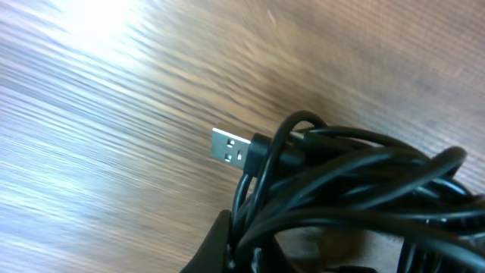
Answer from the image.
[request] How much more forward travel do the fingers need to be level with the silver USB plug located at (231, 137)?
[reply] Approximately 1.1 centimetres
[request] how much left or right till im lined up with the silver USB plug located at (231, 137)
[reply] Left by 0.3 centimetres
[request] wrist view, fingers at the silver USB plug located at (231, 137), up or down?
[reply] Up
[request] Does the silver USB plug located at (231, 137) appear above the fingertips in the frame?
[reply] Yes
